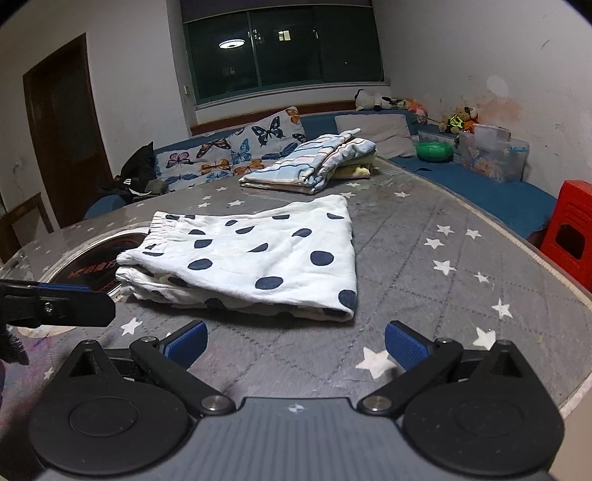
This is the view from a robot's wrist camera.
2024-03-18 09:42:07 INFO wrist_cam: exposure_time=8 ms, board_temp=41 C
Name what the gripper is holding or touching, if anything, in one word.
Nothing
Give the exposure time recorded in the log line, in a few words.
8 ms
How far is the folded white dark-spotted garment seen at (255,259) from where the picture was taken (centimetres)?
That's 23.7 cm.
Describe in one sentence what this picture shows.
A black gripper with blue pads faces folded fabric on a grey surface patterned with white stars, in a room with cushions, a dark window and a few toys in the background.
